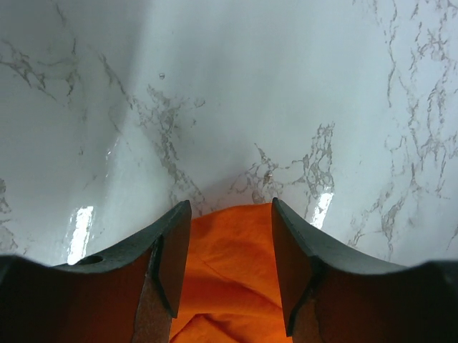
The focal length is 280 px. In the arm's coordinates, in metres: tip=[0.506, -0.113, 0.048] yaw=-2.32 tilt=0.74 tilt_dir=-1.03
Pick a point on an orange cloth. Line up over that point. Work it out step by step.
Orange cloth: pixel (231, 303)
Where the gripper would land: (218, 193)
Gap right in the image ≈ 0.005 m
Gap up in the image ≈ -0.070 m
Image right, in the arm's axes = (cos(yaw), sin(yaw)) = (cos(-2.32), sin(-2.32)) = (-0.681, -0.732)
Image up, in the arm's axes = (-sin(yaw), cos(yaw)) = (0.732, -0.681)
Move = gap right · image right + gap up · image up = 0.005 · (-0.681, -0.732) + (-0.070) · (0.732, -0.681) = (-0.055, 0.044) m
Goal = tip + move = (0.506, -0.113) + (-0.055, 0.044) = (0.451, -0.069) m
Length of the move = √((-0.055)² + 0.044²) = 0.070 m
Lined up before moving (within 0.02 m)? 0.070 ≥ 0.02, so no
